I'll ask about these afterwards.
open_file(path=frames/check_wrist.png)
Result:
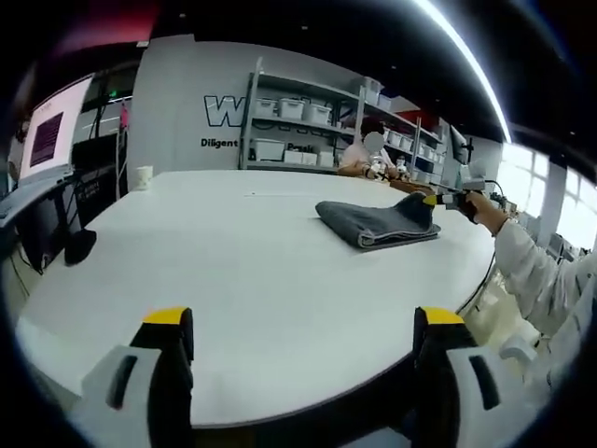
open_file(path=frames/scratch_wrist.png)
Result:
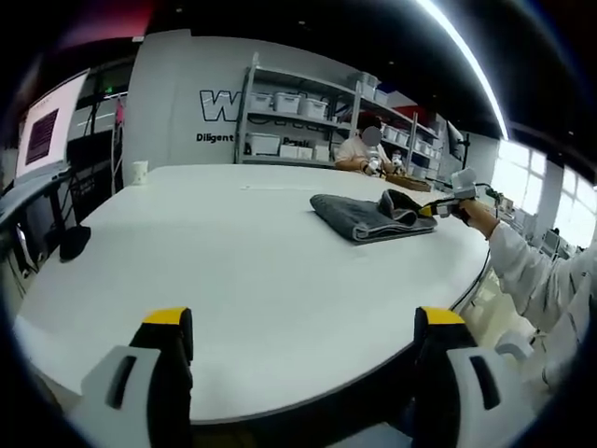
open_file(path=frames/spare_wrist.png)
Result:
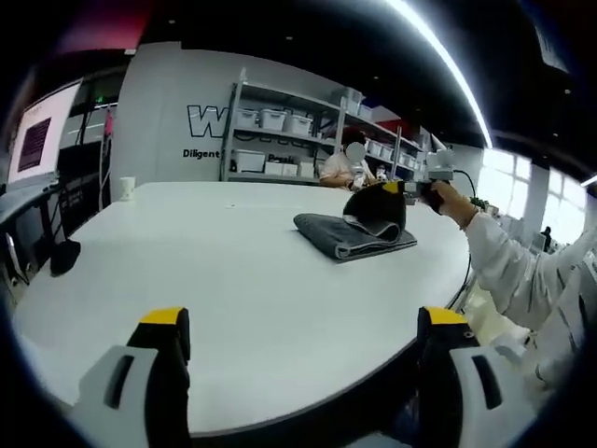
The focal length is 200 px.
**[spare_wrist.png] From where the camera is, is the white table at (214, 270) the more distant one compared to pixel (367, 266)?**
No.

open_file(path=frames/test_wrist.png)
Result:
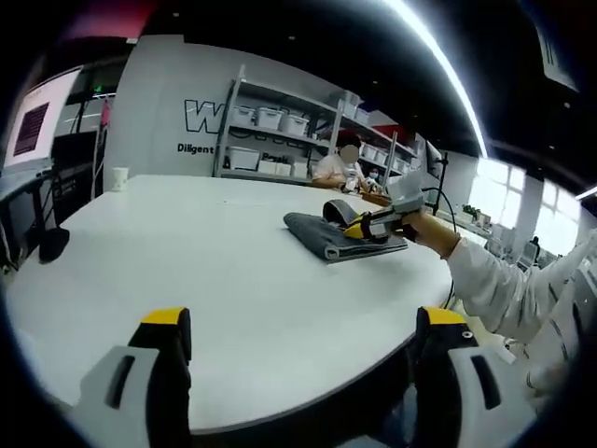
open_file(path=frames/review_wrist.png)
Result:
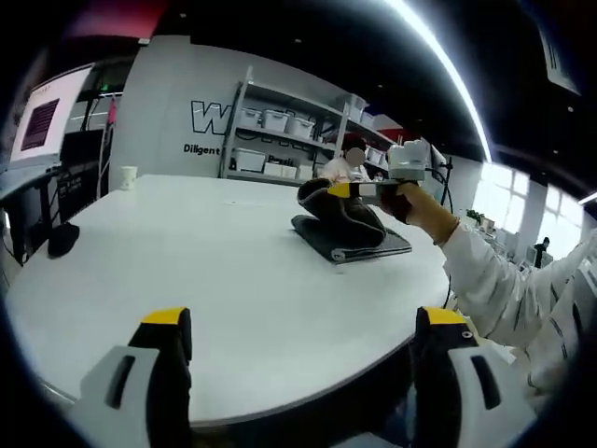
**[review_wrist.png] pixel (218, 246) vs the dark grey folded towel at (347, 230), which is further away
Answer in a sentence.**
The dark grey folded towel at (347, 230) lies farther out.

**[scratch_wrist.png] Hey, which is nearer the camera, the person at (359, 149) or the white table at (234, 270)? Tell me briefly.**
The white table.

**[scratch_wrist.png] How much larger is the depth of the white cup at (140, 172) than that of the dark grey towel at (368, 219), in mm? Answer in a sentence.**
The white cup at (140, 172) is farther by 133 millimeters.

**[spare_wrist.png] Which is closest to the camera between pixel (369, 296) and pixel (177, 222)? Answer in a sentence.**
I'd say pixel (369, 296).

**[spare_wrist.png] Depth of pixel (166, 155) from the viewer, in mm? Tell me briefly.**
Depth: 2087 millimeters.

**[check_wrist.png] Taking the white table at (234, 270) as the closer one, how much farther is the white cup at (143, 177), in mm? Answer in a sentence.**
The white cup at (143, 177) sits 280 millimeters further back.

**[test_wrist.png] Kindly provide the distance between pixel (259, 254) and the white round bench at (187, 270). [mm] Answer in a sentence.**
I get 130 millimeters.

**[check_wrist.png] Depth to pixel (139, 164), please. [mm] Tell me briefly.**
1882 millimeters from the camera.

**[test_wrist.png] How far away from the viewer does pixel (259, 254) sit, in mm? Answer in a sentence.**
The depth is 333 millimeters.

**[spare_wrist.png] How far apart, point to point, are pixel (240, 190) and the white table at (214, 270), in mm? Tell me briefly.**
About 715 millimeters.

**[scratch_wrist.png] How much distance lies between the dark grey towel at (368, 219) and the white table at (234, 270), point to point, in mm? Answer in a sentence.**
They're about 277 millimeters apart.

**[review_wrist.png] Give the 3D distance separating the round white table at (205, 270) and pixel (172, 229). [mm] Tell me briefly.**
About 171 millimeters.

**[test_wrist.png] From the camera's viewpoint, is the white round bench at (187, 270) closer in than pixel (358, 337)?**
No.

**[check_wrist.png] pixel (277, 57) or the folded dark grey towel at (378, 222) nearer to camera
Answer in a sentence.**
It's the folded dark grey towel at (378, 222).

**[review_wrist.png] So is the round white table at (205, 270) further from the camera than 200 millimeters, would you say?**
Yes.

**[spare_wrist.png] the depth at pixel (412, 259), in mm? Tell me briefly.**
Roughly 410 millimeters from the viewpoint.

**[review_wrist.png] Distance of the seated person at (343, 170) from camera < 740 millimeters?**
No.

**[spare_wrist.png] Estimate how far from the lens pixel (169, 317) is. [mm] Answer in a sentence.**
Pixel (169, 317) sits about 80 millimeters away.

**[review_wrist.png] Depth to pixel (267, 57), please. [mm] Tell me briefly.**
Looks like 2229 millimeters.

